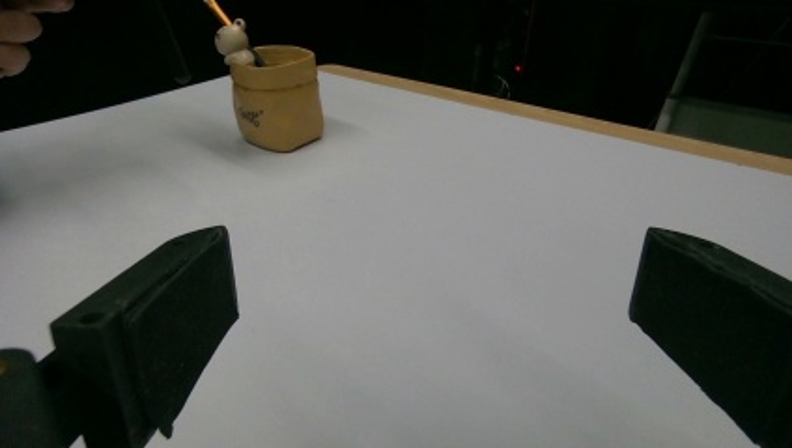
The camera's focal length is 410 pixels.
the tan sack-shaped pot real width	7.6 cm
